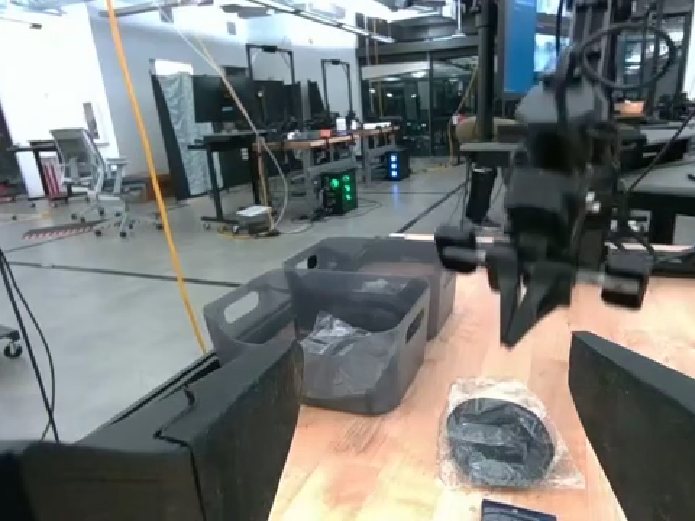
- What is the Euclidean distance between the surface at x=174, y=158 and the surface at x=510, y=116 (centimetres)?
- Roughly 404.8 cm in a straight line.
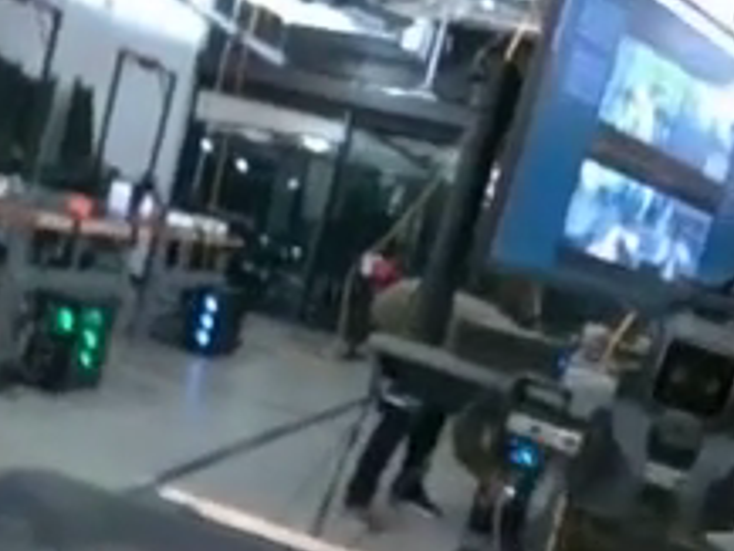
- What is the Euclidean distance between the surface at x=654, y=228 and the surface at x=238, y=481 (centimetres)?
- Roughly 238.0 cm in a straight line.
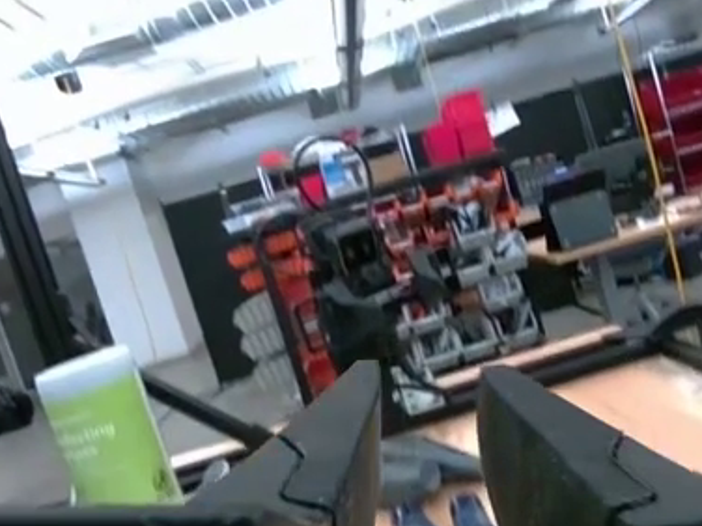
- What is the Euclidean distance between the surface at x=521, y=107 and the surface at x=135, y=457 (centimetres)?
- Roughly 382.3 cm in a straight line.
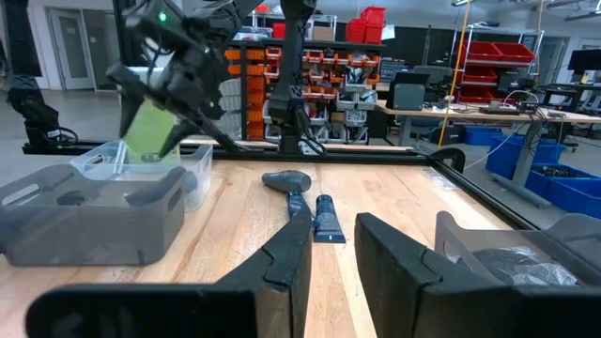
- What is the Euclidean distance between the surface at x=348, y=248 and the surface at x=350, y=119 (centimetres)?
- Roughly 194.3 cm in a straight line.
